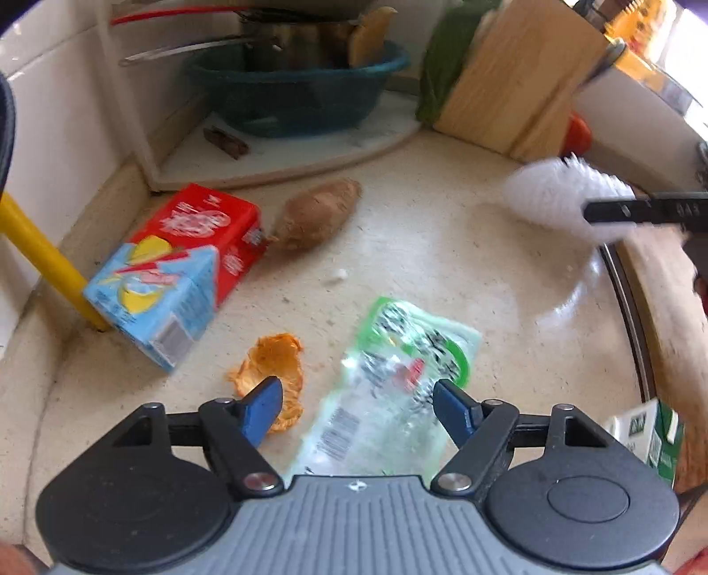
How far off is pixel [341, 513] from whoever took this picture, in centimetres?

5.3 cm

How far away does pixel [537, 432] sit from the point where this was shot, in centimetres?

8.1 cm

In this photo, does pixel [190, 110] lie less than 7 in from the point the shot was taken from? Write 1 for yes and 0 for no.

0

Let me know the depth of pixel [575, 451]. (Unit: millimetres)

63 mm

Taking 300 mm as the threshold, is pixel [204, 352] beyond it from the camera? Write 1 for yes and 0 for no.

0

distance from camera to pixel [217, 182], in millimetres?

240 mm

